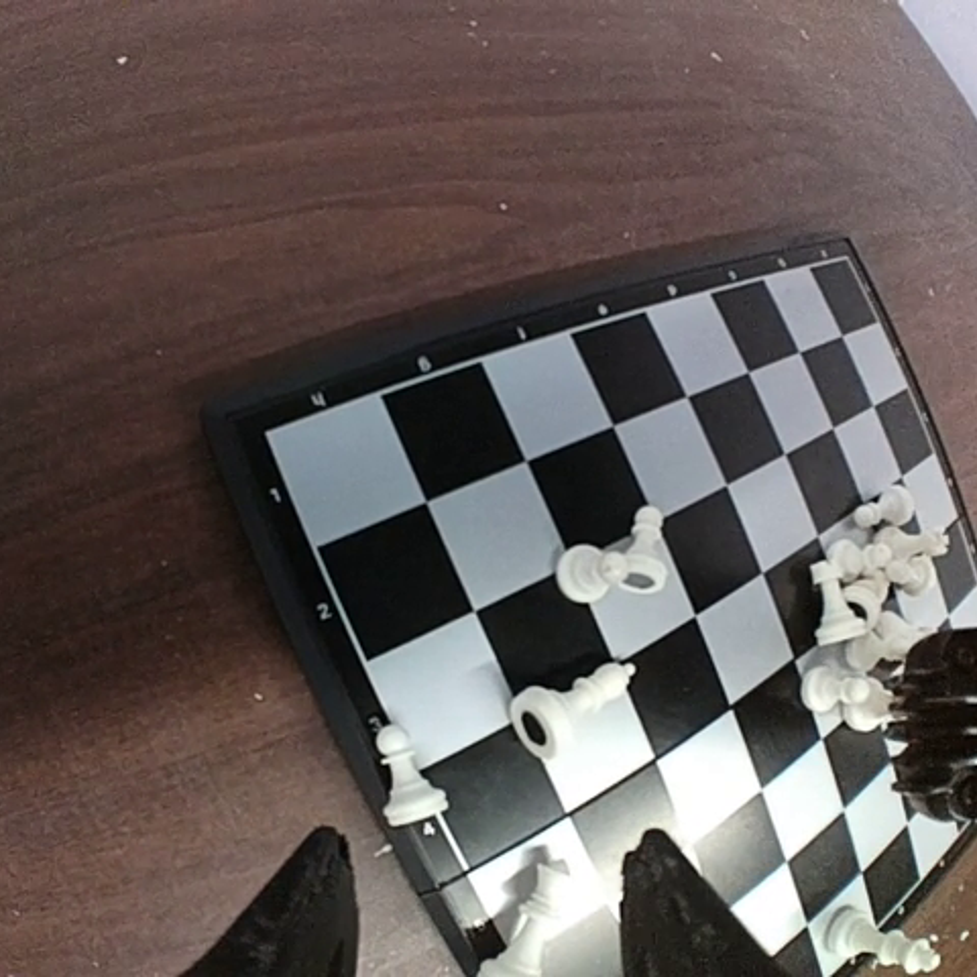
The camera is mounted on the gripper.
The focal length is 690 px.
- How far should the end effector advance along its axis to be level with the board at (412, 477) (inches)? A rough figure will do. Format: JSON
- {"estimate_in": 4}
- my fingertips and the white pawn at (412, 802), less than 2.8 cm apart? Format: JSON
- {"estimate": false}
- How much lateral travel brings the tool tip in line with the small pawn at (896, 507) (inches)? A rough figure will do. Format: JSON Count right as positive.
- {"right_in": 6}
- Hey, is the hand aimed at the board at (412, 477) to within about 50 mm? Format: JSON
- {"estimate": true}
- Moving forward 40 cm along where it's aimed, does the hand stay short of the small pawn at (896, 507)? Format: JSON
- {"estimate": false}
